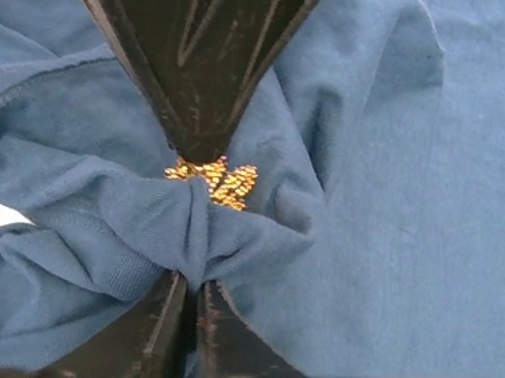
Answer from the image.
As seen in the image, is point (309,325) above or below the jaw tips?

below

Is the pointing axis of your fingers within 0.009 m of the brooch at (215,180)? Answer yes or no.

no

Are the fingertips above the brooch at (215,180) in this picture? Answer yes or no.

no

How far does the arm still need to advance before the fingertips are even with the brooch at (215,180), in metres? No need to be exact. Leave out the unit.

0.02

